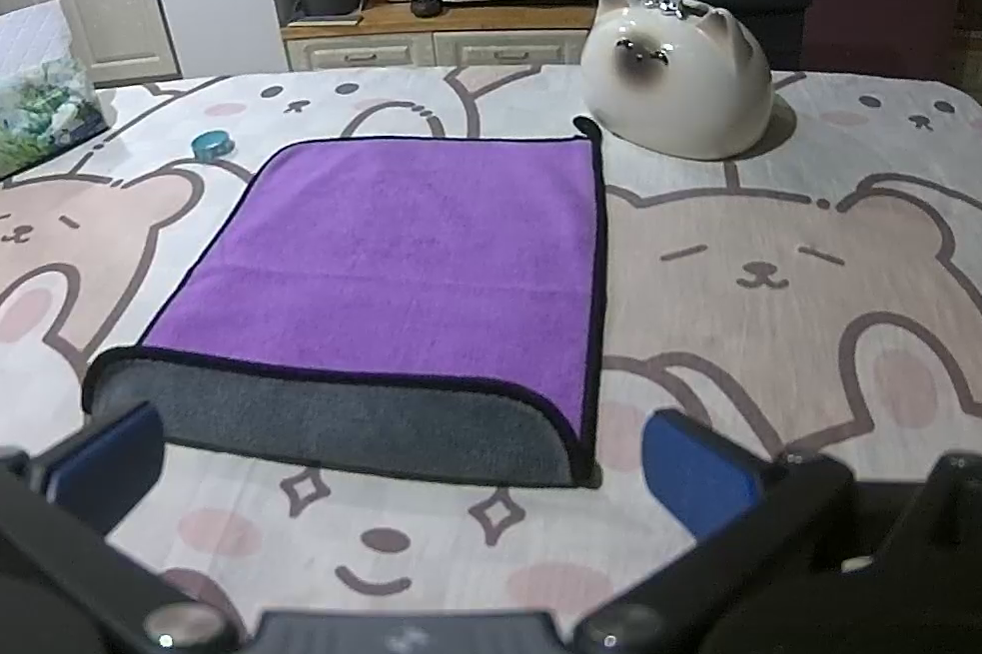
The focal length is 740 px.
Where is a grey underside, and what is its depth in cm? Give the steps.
Pixel: (442, 434)
Edge pixels: (330, 466), (339, 381)
Size in the image = √((339 − 330)² + (466 − 381)²) = 85 px
Actual size ≈ 4.6 cm
Distance = focal length × actual size ÷ size in the image = 740 × 4.6 ÷ 85 = 40.0 cm
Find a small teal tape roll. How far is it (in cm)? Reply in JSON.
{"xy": [208, 146], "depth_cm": 69.2}
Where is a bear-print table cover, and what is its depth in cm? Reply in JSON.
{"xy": [874, 290], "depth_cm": 42.7}
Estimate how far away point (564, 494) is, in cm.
35.5
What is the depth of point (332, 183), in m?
0.61
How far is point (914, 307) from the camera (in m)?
0.41
